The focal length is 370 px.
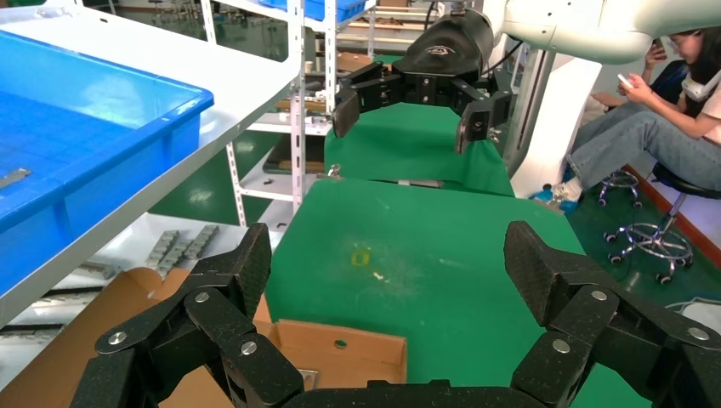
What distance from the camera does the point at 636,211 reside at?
8.161ft

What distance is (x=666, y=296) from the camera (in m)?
1.857

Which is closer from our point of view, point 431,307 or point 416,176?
point 431,307

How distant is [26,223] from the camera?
0.231 metres

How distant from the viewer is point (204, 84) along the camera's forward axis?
1.883ft

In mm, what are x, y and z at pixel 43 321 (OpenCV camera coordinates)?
(-477, 170, 551)

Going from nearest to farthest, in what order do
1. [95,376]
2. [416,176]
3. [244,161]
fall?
1. [95,376]
2. [416,176]
3. [244,161]

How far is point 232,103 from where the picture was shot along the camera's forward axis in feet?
1.776

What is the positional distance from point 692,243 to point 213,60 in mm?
2825

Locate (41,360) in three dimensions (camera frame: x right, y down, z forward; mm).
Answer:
(-343, 163, 393)

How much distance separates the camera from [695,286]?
6.333 ft

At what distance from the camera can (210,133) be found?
1.484ft

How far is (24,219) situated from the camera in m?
0.220

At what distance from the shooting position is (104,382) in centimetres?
7.9

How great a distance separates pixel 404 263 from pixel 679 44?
1.867 metres

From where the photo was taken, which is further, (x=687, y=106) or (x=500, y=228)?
(x=687, y=106)

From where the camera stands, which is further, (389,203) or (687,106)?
(687,106)

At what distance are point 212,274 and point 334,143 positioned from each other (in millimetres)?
1276

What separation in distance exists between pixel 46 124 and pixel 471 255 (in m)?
0.666

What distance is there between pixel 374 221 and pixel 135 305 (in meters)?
0.459

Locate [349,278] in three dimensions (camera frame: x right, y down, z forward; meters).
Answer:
(-0.022, 0.122, 0.650)

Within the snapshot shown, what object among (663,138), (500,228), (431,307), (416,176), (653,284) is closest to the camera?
(431,307)

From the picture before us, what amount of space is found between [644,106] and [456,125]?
3.667 feet
